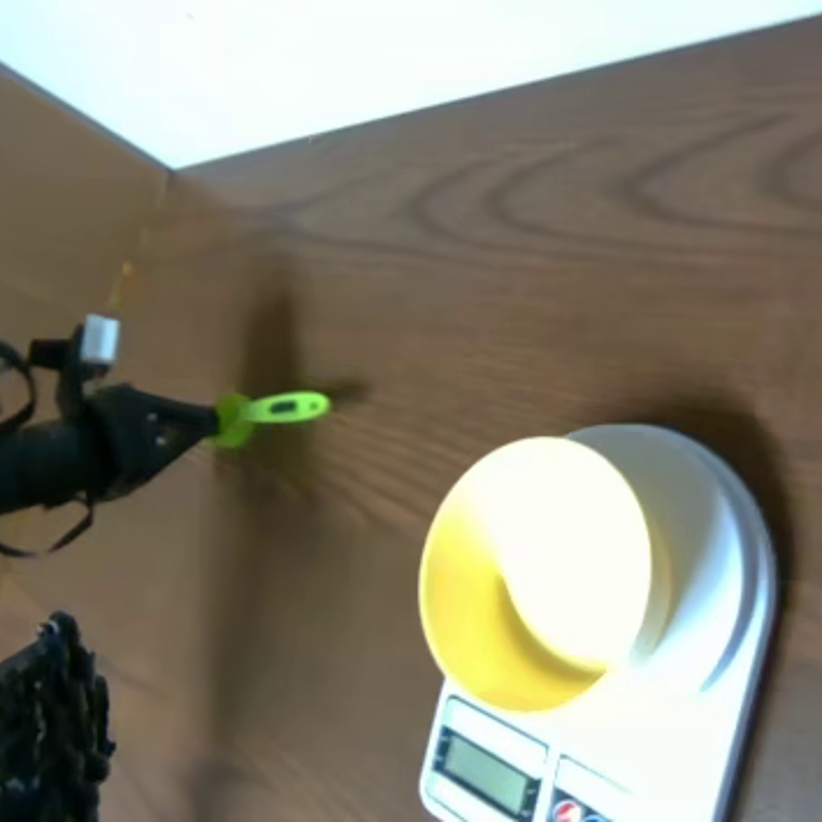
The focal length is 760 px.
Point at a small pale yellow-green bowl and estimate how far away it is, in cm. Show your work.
Location: (537, 590)
Endpoints: (467, 475), (601, 676)
Size in pixels = √((601 - 467)² + (676 - 475)²) = 242 px
Physical size ≈ 10.8 cm
Distance from the camera = focal length × physical size / size in pixels = 760 × 10.8 / 242 = 33.9 cm
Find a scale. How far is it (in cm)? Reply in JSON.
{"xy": [625, 755], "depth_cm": 33.1}
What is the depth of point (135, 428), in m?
0.54
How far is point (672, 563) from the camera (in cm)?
32.9
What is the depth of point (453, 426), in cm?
49.8
